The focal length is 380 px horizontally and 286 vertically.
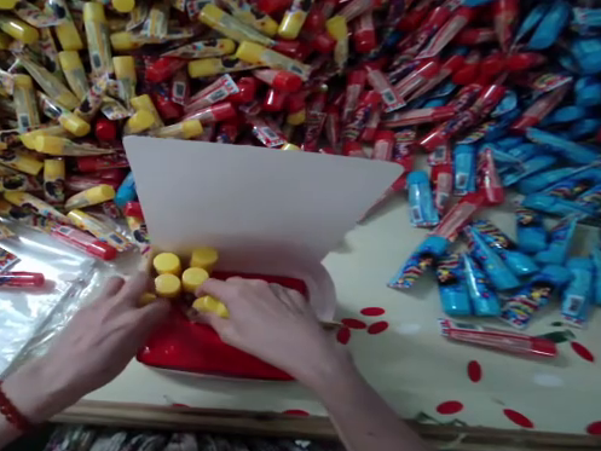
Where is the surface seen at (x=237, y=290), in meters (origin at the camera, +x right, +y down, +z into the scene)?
(-0.050, 0.069, 0.299)

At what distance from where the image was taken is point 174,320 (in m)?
0.386

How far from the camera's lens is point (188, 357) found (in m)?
0.388

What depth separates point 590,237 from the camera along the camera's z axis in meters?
0.640

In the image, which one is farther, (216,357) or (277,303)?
(216,357)

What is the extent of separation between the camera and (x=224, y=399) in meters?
0.394

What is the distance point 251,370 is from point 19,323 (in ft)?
0.917

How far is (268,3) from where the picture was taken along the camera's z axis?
518 millimetres

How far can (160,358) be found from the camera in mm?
381

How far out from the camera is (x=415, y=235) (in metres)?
0.595

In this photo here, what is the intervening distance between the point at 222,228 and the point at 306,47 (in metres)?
0.427

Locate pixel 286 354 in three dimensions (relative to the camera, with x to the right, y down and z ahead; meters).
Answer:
(-0.011, 0.121, 0.273)

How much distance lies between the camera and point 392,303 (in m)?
0.521

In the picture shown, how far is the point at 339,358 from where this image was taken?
283 mm

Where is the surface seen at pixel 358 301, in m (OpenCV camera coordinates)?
(0.067, 0.128, 0.513)

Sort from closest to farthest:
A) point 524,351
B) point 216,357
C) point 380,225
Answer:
point 216,357 < point 524,351 < point 380,225

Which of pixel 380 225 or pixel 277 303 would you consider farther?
pixel 380 225

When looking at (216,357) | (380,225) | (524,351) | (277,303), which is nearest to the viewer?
(277,303)

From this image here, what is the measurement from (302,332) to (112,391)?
264mm

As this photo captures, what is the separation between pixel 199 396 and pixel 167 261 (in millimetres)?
203

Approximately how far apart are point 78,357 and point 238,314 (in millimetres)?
126

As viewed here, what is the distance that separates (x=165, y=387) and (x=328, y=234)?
28.3 centimetres
